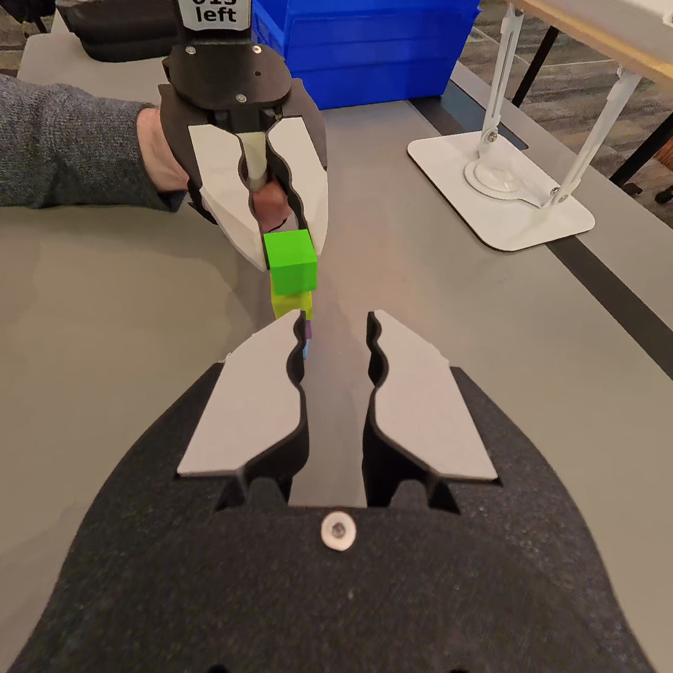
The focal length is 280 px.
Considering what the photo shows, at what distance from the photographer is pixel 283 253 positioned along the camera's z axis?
0.503 feet

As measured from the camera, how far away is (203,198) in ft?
0.537

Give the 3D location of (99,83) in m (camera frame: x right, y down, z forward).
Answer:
(-0.363, -0.388, 0.432)

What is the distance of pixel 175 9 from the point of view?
0.162m

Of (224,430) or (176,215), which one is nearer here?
(224,430)

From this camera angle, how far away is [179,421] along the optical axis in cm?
7.3

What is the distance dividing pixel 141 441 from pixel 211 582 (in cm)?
3.9

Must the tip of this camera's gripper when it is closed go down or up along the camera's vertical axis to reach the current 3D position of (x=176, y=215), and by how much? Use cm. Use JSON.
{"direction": "up", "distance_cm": 12.3}

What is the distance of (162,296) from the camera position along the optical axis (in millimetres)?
259

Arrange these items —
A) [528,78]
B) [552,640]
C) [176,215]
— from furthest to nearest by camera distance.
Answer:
1. [528,78]
2. [176,215]
3. [552,640]

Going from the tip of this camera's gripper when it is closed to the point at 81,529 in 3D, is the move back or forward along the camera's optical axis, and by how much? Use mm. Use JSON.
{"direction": "back", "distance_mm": 91}

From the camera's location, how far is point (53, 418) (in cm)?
20.3

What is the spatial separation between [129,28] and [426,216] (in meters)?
0.575

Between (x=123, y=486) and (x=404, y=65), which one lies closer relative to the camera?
(x=123, y=486)

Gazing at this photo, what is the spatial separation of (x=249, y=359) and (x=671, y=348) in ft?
1.278

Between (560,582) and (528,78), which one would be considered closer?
(560,582)

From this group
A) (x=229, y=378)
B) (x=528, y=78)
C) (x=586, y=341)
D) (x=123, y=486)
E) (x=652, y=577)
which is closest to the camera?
(x=123, y=486)

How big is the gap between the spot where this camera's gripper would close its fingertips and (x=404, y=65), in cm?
49.9

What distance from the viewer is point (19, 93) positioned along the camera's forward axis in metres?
0.244

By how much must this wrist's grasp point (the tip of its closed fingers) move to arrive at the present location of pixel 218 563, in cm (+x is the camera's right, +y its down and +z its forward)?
(-1.9, 4.7, -9.8)

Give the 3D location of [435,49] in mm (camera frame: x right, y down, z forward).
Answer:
(148, -429, 423)

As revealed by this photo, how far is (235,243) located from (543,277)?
313mm

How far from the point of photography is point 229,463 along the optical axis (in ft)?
0.209

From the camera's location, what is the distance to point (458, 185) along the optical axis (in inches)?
14.35

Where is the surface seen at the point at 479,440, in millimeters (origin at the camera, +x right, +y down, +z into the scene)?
(35, 25, 69)

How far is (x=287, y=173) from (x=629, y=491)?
0.327 meters

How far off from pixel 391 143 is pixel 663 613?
1.713 feet
